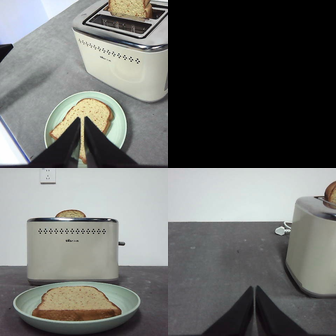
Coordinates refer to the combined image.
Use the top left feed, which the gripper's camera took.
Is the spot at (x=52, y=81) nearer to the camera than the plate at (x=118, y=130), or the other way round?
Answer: Checking the plate at (x=118, y=130) against the spot at (x=52, y=81), the one with less depth is the plate at (x=118, y=130).
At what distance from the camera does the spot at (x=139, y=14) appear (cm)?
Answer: From where the picture was taken, the spot at (x=139, y=14) is about 34.7 cm away.
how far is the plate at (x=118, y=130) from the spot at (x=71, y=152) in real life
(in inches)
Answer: As the crow flies, the spot at (x=71, y=152) to the plate at (x=118, y=130) is 12.4 in.
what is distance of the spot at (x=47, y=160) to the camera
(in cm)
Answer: The distance between the lens and the spot at (x=47, y=160) is 6.8 cm.
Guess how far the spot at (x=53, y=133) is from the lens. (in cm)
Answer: Seen from the camera, the spot at (x=53, y=133) lies at a depth of 38.6 cm.
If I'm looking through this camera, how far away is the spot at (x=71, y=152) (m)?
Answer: Seen from the camera, the spot at (x=71, y=152) lies at a depth of 0.076 m.
